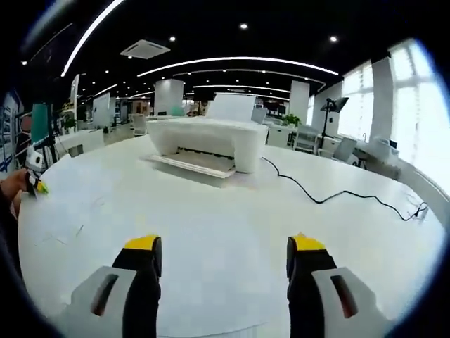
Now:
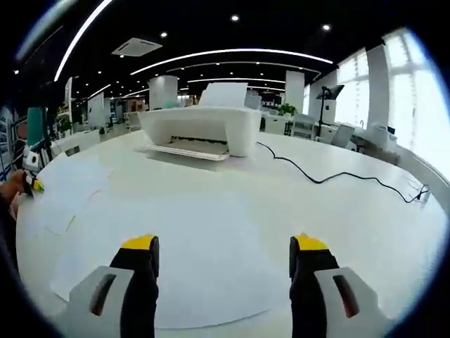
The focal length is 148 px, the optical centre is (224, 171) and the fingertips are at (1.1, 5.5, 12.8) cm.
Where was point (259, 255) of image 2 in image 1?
[262, 271]
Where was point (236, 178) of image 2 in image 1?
[241, 195]
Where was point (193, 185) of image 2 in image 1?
[200, 202]
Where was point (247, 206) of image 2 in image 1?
[252, 226]
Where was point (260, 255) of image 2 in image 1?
[262, 271]
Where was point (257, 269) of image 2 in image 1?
[259, 284]
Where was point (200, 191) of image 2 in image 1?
[206, 209]
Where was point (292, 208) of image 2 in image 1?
[294, 228]
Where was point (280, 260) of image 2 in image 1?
[280, 276]
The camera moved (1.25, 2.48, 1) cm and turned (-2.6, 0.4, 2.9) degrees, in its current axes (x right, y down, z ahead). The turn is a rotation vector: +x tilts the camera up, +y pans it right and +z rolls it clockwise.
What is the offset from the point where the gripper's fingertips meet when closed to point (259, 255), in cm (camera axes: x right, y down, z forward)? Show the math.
In image 1: (262, 271)
Lens distortion: too large to triangulate
Depth: about 15.1 cm
Right of the camera: about 4.2 cm
Down from the camera: about 9.9 cm
Offset = (right, down, depth) - fingertips = (4.2, 9.9, 15.1) - (1.1, 5.5, 12.8) = (3.1, 4.4, 2.3) cm
Would closing now pinch that exact spot? no
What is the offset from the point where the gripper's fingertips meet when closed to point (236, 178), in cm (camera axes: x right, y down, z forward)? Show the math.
In image 1: (241, 195)
Lens distortion: small
Without the rotation = (241, 195) rotated by (2.6, -0.4, -2.9) degrees = (241, 187)
Disparity in y = 187 - 178 = 9 px, too small to triangulate
Depth: about 32.6 cm
Right of the camera = (x - centre x) * depth / focal length = (236 - 224) * 32.6 / 148 = 2.6 cm
Down from the camera = (y - centre y) * depth / focal length = (178 - 171) * 32.6 / 148 = 1.5 cm
Offset = (right, down, depth) - fingertips = (2.6, 1.5, 32.6) - (1.1, 5.5, 12.8) = (1.5, -4.0, 19.8) cm
Would closing now pinch that exact spot? no
